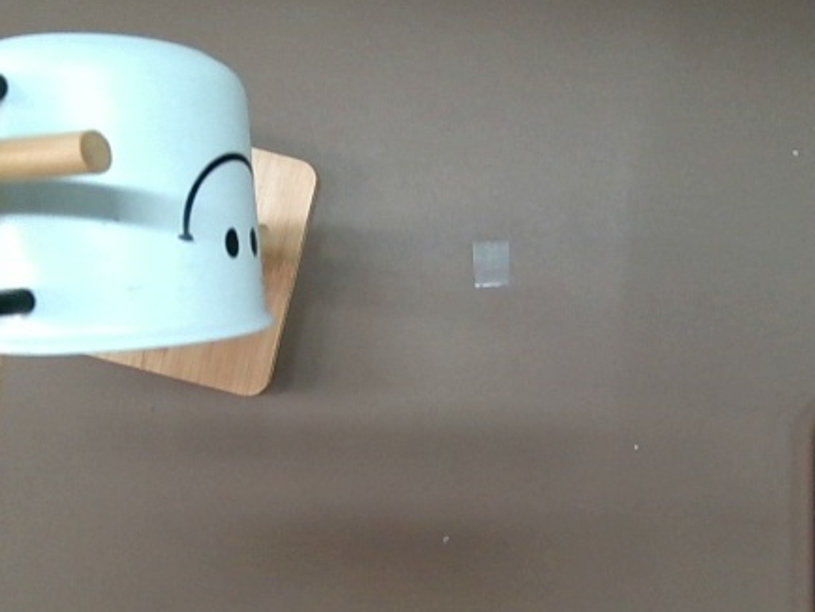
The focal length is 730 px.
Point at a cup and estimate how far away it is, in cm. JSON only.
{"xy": [128, 258], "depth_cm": 20.6}
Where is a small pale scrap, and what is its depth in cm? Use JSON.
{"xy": [491, 256], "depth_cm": 49.3}
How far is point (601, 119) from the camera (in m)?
0.483
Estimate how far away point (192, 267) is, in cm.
21.6
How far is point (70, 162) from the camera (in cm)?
15.9
